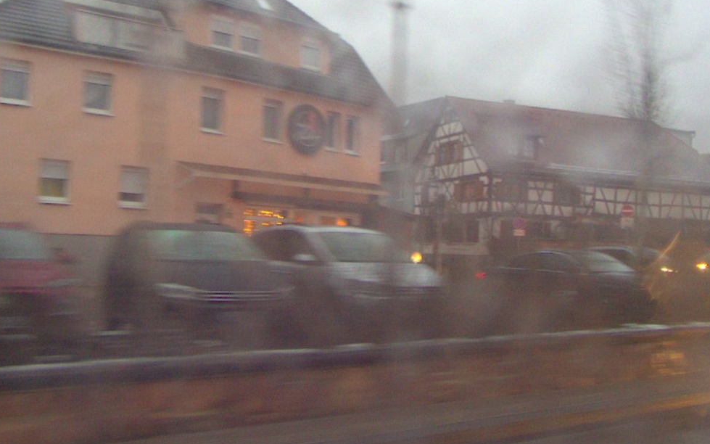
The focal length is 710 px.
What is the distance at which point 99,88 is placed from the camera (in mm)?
21050

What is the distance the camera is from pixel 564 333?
24.6 feet

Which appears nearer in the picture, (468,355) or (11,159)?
(468,355)

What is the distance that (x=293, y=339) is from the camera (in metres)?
6.02

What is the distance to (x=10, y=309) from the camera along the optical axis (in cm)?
640

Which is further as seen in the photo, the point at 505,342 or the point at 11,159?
the point at 11,159

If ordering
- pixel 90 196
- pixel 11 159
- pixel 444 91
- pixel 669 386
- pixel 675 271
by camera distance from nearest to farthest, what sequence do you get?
pixel 669 386 → pixel 675 271 → pixel 11 159 → pixel 90 196 → pixel 444 91

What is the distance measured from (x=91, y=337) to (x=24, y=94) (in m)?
16.9

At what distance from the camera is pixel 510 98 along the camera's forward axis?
162ft

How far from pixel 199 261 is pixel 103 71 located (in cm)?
1721

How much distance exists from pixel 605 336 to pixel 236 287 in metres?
4.01

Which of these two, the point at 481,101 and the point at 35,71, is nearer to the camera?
the point at 35,71

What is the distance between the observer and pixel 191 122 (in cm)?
2257

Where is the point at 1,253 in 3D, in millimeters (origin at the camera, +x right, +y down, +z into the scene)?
(-2485, 210, 4821)

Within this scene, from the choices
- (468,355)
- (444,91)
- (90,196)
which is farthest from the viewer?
(444,91)

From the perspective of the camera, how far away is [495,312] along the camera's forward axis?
7829 millimetres

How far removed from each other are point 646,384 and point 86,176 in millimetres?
17046

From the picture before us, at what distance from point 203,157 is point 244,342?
17747 millimetres

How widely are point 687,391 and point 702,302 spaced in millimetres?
3044

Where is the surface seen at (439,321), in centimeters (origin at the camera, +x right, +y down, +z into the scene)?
(79, 92, 689)

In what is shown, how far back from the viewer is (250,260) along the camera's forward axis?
20.1 feet

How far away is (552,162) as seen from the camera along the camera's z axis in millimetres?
44294

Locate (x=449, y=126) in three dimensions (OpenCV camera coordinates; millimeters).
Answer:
(5905, -5830, 46310)
